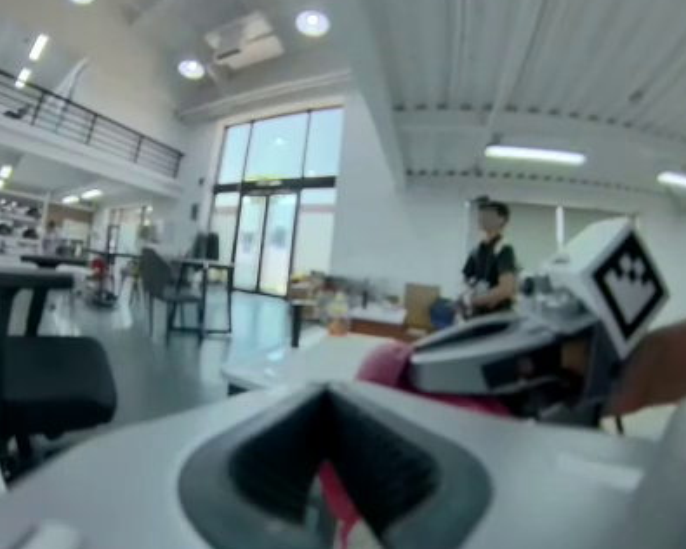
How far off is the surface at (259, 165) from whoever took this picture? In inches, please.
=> It's roughly 212.6 in from the lens.
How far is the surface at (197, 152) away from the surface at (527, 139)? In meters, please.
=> They're about 6.747 m apart.
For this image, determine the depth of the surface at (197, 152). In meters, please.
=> 5.566 m from the camera.
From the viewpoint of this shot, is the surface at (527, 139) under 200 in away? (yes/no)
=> Yes.
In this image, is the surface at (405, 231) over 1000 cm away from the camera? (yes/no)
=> No.
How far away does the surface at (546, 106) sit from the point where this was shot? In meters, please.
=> About 2.036 m from the camera.
